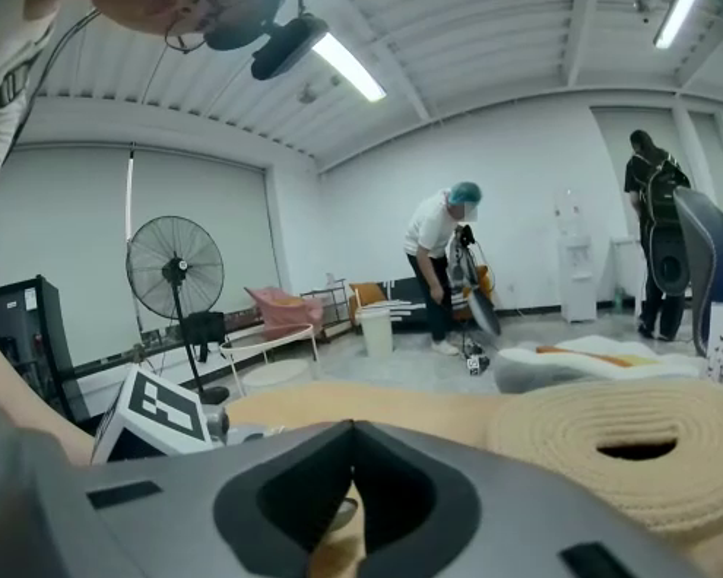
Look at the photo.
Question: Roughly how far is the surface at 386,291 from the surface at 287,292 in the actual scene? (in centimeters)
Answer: Roughly 145.8 centimeters.

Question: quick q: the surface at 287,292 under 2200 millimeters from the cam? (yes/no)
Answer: No

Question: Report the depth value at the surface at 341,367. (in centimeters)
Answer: Somewhere near 185.1 centimeters.

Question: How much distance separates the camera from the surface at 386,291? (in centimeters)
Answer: Roughly 329.0 centimeters.

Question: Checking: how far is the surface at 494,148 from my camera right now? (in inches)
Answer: It's roughly 93.6 inches from the lens.

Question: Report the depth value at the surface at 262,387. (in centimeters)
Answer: That's 117.3 centimeters.

